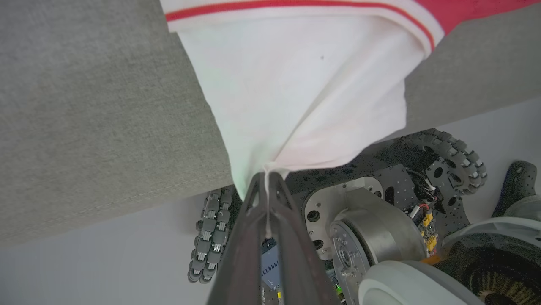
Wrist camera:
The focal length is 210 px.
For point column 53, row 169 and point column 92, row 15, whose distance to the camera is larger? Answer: point column 53, row 169
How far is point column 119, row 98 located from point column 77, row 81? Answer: about 0.02 metres
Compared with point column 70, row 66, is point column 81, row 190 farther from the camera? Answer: yes
